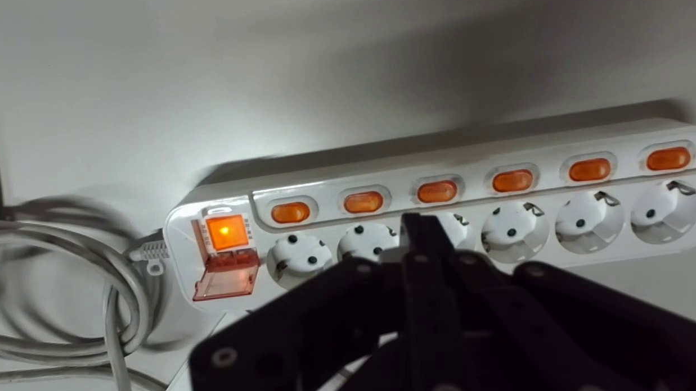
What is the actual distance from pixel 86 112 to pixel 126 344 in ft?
0.539

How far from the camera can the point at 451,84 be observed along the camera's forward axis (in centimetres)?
24.8

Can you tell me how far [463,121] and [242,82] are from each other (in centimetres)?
13.7

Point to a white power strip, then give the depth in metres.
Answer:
(474, 189), 0.232 metres

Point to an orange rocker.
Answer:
(364, 202)

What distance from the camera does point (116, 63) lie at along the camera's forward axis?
0.244 metres

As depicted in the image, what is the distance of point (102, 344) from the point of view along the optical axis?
0.303 m

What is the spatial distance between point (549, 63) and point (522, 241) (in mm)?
107

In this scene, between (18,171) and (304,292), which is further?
(18,171)

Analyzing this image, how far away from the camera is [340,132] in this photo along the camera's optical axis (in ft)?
0.845

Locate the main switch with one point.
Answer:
[227, 231]

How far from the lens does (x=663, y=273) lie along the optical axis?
0.952ft

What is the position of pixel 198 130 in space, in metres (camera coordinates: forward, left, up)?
(0.257, 0.093, 0.040)

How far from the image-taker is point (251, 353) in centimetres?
8.7

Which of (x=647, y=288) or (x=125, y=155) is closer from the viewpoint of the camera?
(x=125, y=155)

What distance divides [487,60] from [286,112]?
0.405 feet

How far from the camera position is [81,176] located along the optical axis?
267 millimetres

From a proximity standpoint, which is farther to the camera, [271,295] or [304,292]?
[271,295]

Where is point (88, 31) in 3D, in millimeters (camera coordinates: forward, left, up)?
(238, 149, 94)

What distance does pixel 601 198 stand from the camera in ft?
0.794
